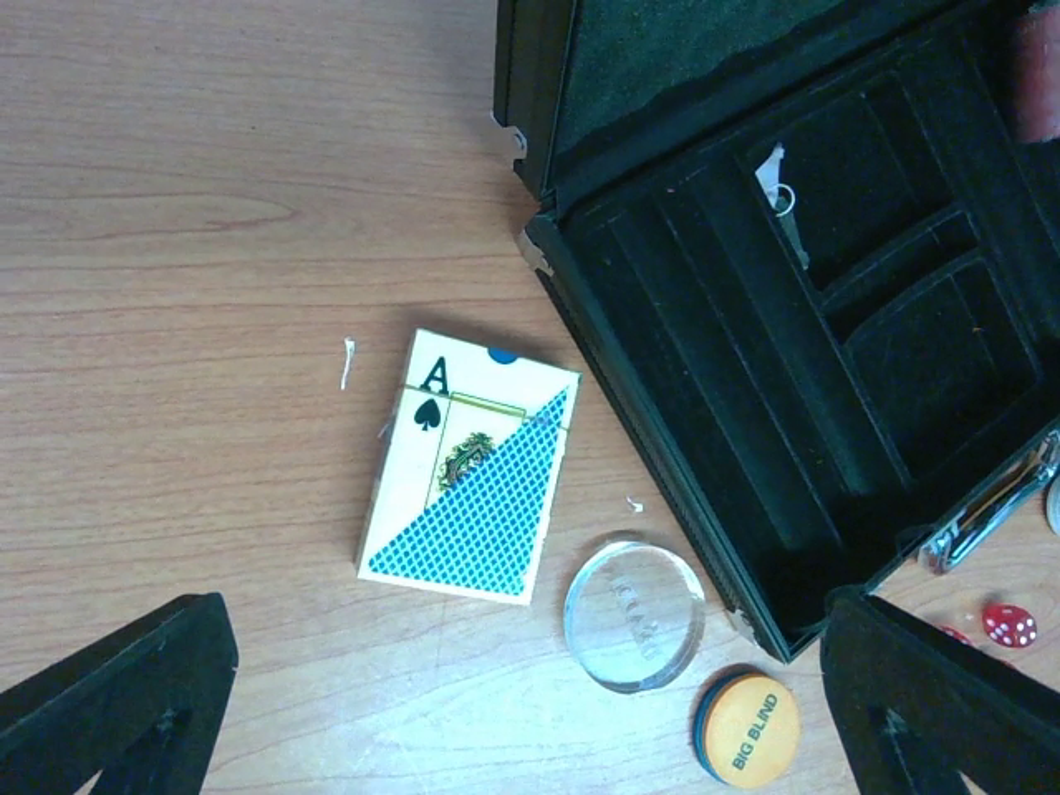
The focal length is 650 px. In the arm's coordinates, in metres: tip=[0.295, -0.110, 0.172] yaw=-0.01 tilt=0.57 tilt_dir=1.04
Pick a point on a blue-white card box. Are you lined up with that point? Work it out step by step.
Blue-white card box: pixel (472, 484)
Going straight down, the gripper lands at: (408, 518)
Error right in the image ~ 0.022 m
Error up in the image ~ 0.011 m
Image right, in the arm's axes = (cos(yaw), sin(yaw)) = (cos(-0.01), sin(-0.01)) = (1.000, -0.010)
Image up, in the arm's axes = (-sin(yaw), cos(yaw)) = (0.010, 1.000)
Move = error right * image right + error up * image up = 0.022 * (1.000, -0.010) + 0.011 * (0.010, 1.000) = (0.022, 0.011) m
Goal = tip + move = (0.295, -0.110) + (0.022, 0.011) = (0.317, -0.099) m
Length of the move = sqrt(0.022**2 + 0.011**2) = 0.025 m
Lined up (within 0.02 m)? 0.025 >= 0.02, so no
